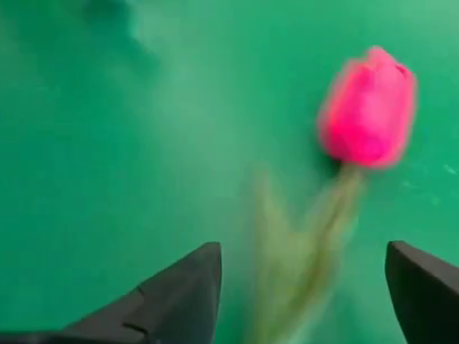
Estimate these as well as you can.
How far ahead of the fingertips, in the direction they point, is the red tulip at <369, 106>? 0.045 m
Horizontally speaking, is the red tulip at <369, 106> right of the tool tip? Yes
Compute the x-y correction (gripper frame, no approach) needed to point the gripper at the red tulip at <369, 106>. Right by 0.028 m, up by 0.040 m
